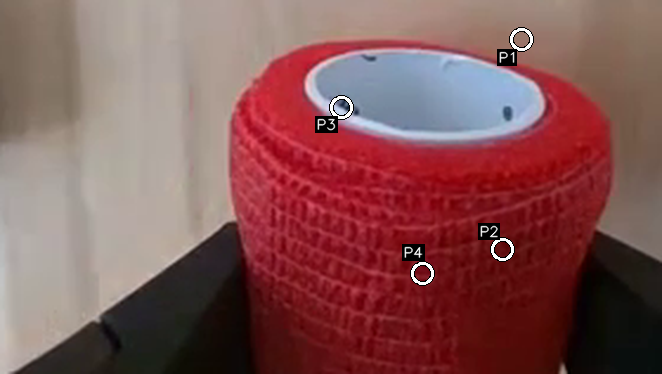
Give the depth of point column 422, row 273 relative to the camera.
Maybe 8.1 centimeters.

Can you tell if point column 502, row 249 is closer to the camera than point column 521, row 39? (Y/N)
Y.

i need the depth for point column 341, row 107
Point column 341, row 107 sits about 9.7 centimeters away.

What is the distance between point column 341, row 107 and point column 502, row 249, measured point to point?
About 2.9 centimeters apart.

